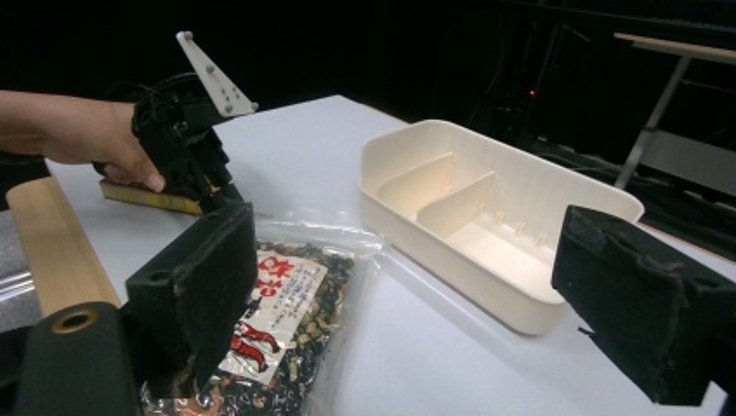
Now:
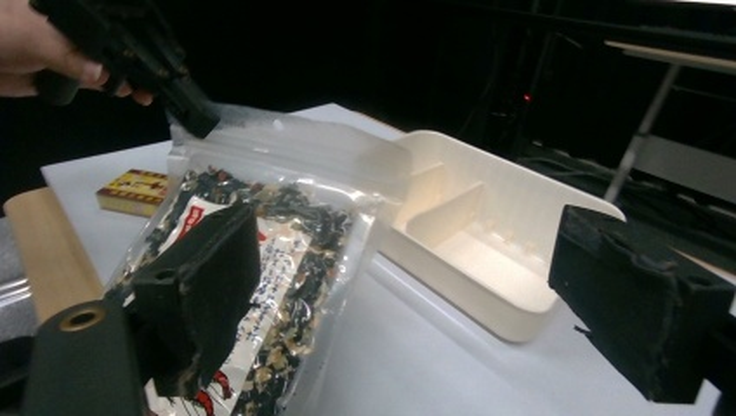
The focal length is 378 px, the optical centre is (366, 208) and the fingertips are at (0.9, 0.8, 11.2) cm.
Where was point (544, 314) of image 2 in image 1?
[559, 305]
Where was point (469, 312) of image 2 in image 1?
[482, 304]
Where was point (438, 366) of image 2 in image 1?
[451, 360]
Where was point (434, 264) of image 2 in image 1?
[446, 254]
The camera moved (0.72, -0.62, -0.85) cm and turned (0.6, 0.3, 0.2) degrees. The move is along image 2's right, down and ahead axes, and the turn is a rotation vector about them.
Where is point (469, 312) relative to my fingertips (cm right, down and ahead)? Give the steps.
Match in image 1: (482, 304)
Lens distortion: small
Corrected for the turn = (482, 304) rotated by (-0.6, -0.3, -0.2) degrees = (480, 308)
Shift in x = 480 - 469 = 11 px
Pixels from centre = 480 - 366 = 114 px
Depth = (focal length * move right - pixels from centre * move ahead) / shift = (378 * 0.72 - 114 * (-0.85)) / 11 = (272.16 - (-96.9)) / 11 = 369.06 / 11 = 33.6 cm
Right of the camera = (x - centre x) * depth / focal length = (469 - 366) * 33.6 / 378 = 9.2 cm
Down from the camera = (y - centre y) * depth / focal length = (312 - 208) * 33.6 / 378 = 9.2 cm
From the fingertips = (right, down, depth) - fingertips = (9.2, 9.2, 33.6) - (0.9, 0.8, 11.2) = (8.3, 8.4, 22.4) cm
Would the fingertips close on that exact spot? no
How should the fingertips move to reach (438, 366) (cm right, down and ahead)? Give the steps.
Match in image 1: (451, 360)
Lens distortion: small
Corrected for the turn = (451, 360) rotated by (-0.6, -0.3, -0.2) degrees = (450, 364)
Shift in x = 450 - 438 = 12 px
Pixels from centre = 450 - 366 = 84 px
Depth = (focal length * move right - pixels from centre * move ahead) / shift = (378 * 0.72 - 84 * (-0.85)) / 12 = (272.16 - (-71.4)) / 12 = 343.56 / 12 = 28.6 cm
Right of the camera = (x - centre x) * depth / focal length = (438 - 366) * 28.6 / 378 = 5.4 cm
Down from the camera = (y - centre y) * depth / focal length = (366 - 208) * 28.6 / 378 = 12.0 cm
From the fingertips = (right, down, depth) - fingertips = (5.4, 12.0, 28.6) - (0.9, 0.8, 11.2) = (4.5, 11.2, 17.4) cm
Would the fingertips close on that exact spot? no
